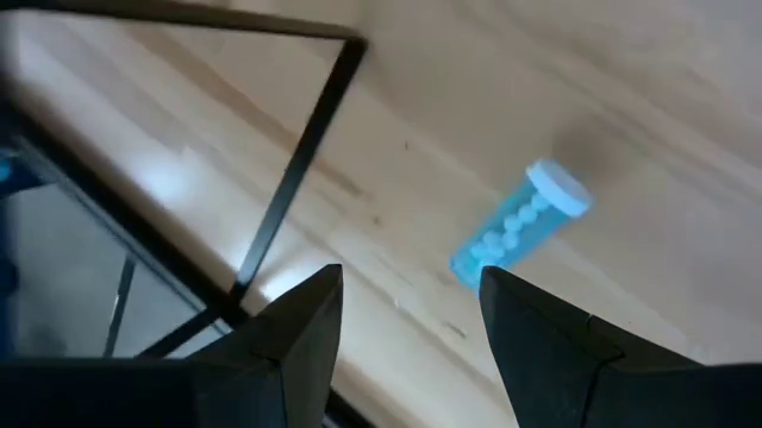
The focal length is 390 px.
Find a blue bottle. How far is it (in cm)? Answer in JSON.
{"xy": [522, 226], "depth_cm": 15.5}
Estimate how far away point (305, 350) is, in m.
0.067
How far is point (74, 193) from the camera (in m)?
0.285
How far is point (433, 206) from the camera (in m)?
0.184
